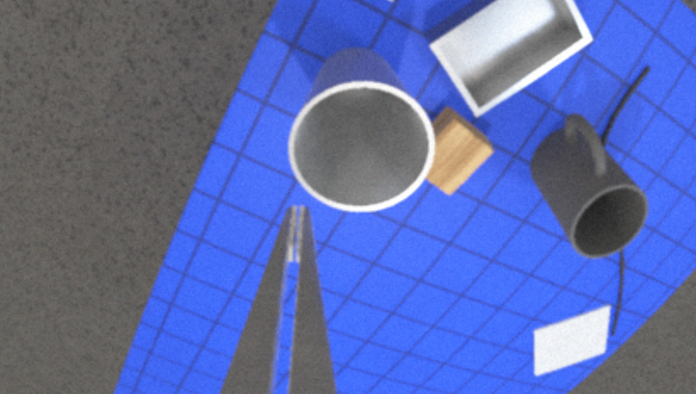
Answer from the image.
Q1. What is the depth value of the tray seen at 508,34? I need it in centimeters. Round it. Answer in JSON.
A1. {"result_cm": 37}

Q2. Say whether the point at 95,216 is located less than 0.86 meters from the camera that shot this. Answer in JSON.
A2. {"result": false}

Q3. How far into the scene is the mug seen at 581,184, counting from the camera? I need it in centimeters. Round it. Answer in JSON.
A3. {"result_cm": 36}

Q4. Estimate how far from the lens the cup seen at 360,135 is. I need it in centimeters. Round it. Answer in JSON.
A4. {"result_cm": 38}

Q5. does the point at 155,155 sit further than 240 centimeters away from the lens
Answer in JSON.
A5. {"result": false}

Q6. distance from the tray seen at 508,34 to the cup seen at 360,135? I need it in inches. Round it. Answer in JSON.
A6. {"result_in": 6}

